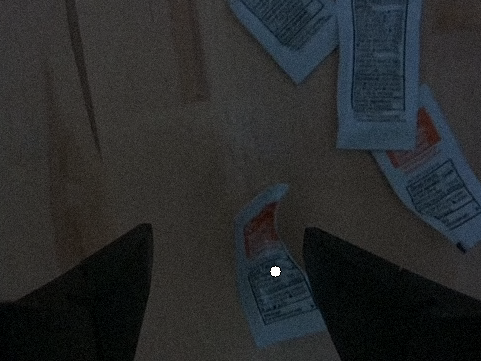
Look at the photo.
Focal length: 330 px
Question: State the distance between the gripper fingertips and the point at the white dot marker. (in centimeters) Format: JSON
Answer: {"value_cm": 2.9}

